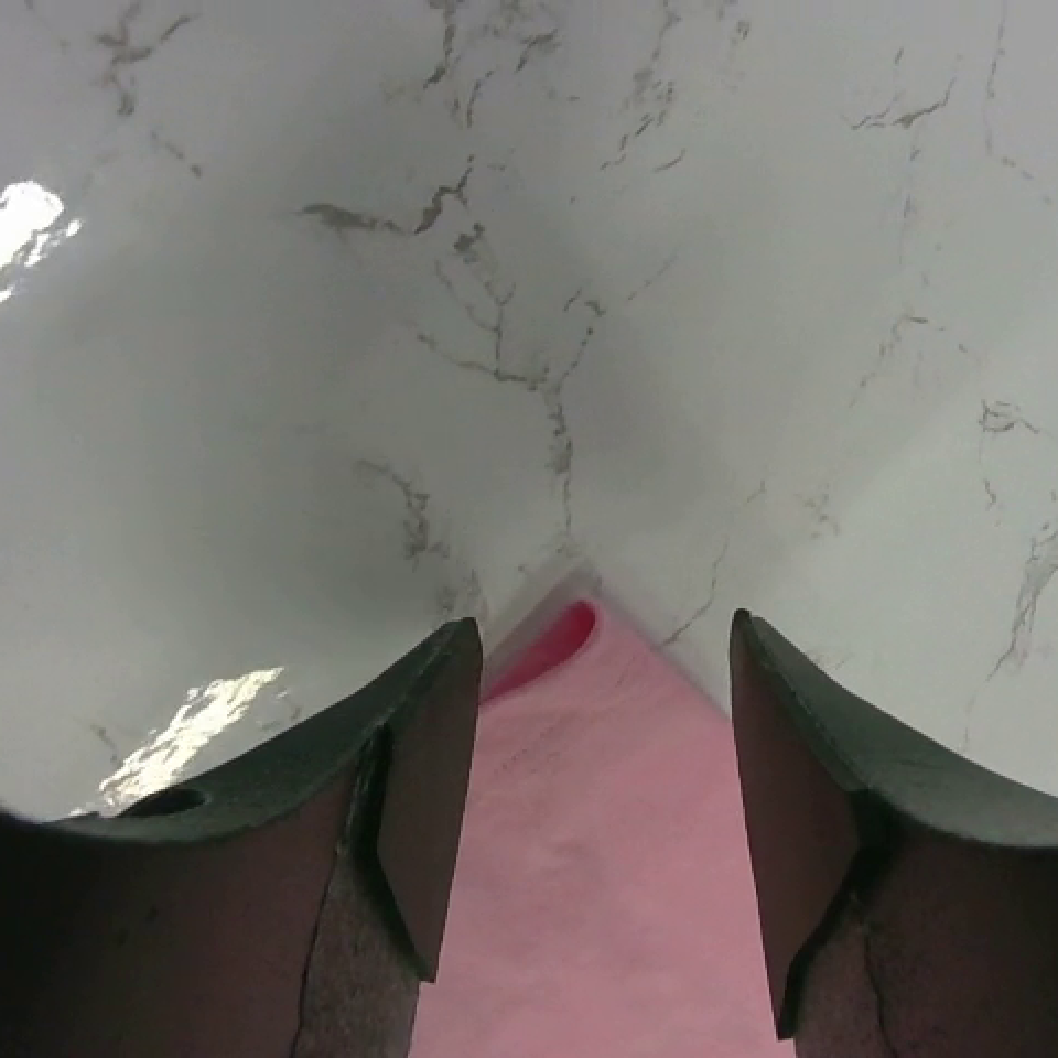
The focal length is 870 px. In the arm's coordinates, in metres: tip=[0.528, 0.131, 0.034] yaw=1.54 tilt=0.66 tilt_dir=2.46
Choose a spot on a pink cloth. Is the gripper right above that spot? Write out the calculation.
Pink cloth: at (605, 920)
Where the gripper would land: (560, 599)
Error right in the image ≈ 0.010 m
Error up in the image ≈ -0.089 m
Image right, in the arm's axes = (cos(yaw), sin(yaw)) = (cos(1.54), sin(1.54)) = (0.031, 1.000)
Image up, in the arm's axes = (-sin(yaw), cos(yaw)) = (-1.000, 0.031)
Move = error right × image right + error up × image up = 0.010 × (0.031, 1.000) + (-0.089) × (-1.000, 0.031) = (0.089, 0.007) m
Goal = tip + move = (0.528, 0.131) + (0.089, 0.007) = (0.617, 0.138) m
Distance to move = √(0.089² + 0.007²) = 0.089 m
Lined up (within 0.02 m)? 0.089 ≥ 0.02, so no
